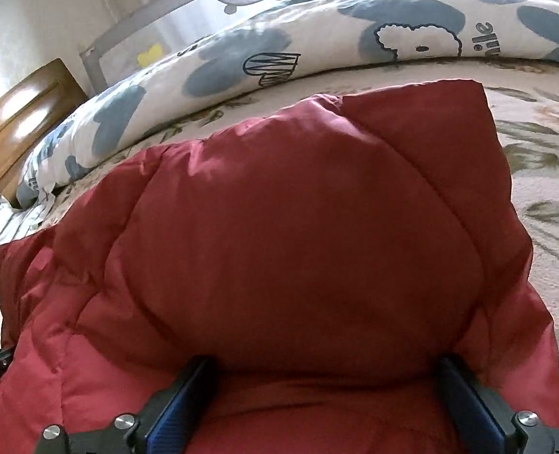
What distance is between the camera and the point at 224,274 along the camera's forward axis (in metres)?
0.100

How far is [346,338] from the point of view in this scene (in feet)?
0.308

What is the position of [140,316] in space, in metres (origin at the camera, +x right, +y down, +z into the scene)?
(-0.060, 0.035, 0.112)

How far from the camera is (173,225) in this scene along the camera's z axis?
0.109 metres

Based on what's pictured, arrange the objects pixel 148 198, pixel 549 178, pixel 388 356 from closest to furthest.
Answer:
1. pixel 388 356
2. pixel 148 198
3. pixel 549 178

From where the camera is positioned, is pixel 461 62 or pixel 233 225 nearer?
pixel 233 225

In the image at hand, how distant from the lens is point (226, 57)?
0.484 meters

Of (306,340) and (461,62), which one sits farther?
(461,62)

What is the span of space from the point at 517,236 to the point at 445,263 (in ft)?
0.107

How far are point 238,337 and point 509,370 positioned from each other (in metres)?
0.103

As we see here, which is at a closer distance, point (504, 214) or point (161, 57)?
point (504, 214)

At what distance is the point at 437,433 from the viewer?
7.4cm

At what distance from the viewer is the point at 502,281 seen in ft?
0.281

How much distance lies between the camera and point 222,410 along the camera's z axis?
97 millimetres

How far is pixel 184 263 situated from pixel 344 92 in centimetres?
36.8

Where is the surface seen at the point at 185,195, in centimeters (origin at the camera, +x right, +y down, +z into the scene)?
(-3.5, -1.2, 10.7)

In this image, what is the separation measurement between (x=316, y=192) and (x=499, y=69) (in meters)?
0.480

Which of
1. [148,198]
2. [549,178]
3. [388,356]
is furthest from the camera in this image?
[549,178]

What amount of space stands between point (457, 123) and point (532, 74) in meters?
0.460

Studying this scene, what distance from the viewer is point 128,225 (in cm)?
12.3

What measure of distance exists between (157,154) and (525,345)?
17.7cm

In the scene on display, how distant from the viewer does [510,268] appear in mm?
84

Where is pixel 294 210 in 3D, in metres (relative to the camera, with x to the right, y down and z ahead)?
(0.005, -0.005, 0.094)
